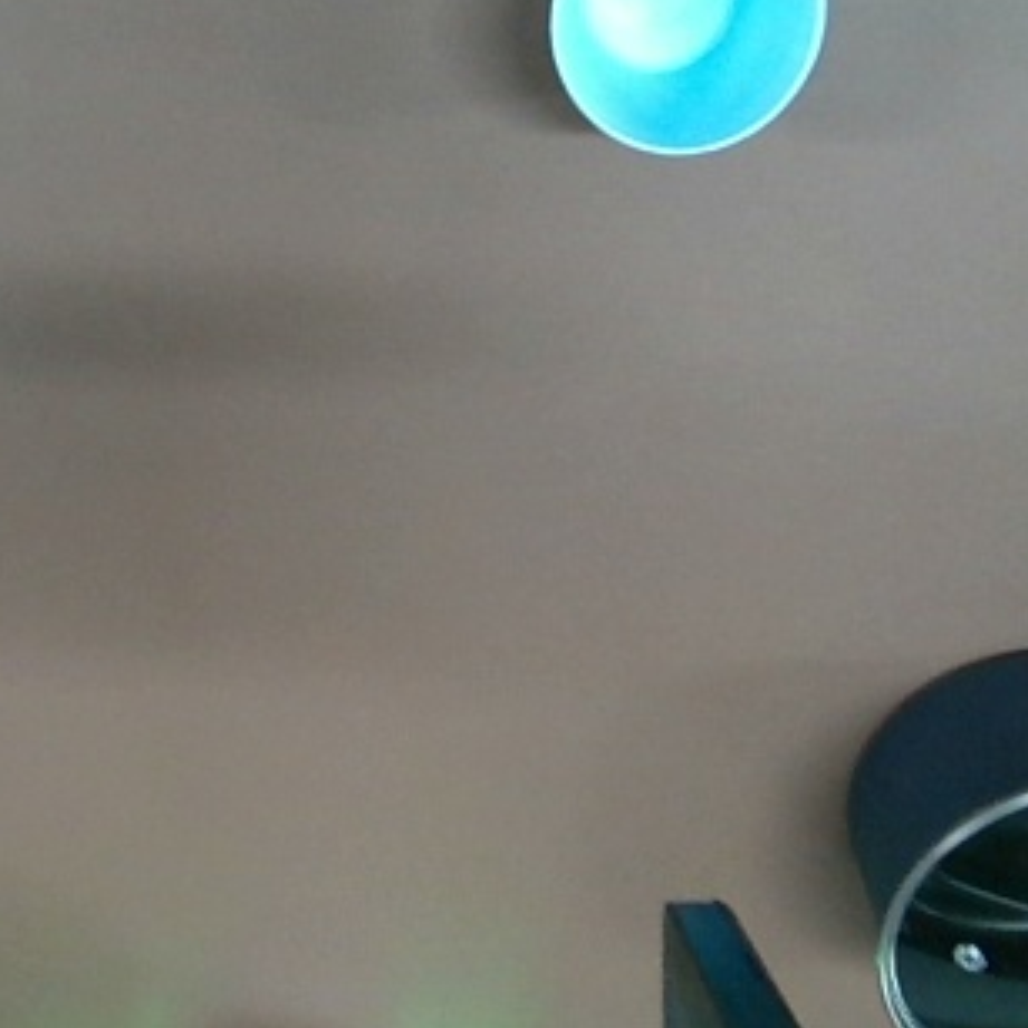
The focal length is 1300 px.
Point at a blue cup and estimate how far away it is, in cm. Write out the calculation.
Position in the image: (688, 1)
Endpoints: (554, 15), (825, 15)
Apparent size = 825 - 554 = 271 px
Real size ~ 8.4 cm
Depth = focal length * real size / apparent size = 1300 * 8.4 / 271 = 40.3 cm
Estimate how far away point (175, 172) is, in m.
0.487
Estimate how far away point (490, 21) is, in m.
0.453
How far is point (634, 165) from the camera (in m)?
0.468
